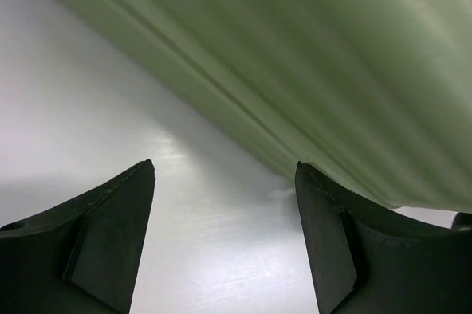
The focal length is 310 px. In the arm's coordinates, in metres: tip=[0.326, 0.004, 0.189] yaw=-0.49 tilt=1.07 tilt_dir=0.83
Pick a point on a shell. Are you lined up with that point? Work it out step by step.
Shell: at (340, 58)
Going straight down, the gripper lands at: (155, 173)
Error right in the picture ≈ 0.047 m
Error up in the picture ≈ 0.052 m
Picture right, in the arm's axes = (cos(yaw), sin(yaw)) = (cos(-0.49), sin(-0.49)) = (0.882, -0.471)
Picture up, in the arm's axes = (-sin(yaw), cos(yaw)) = (0.471, 0.882)
Move = error right · picture right + error up · picture up = 0.047 · (0.882, -0.471) + 0.052 · (0.471, 0.882) = (0.066, 0.024) m
Target = tip + move = (0.326, 0.004) + (0.066, 0.024) = (0.392, 0.028) m
Length of the move = √(0.066² + 0.024²) = 0.070 m
Lined up (within 0.02 m)? 0.070 ≥ 0.02, so no
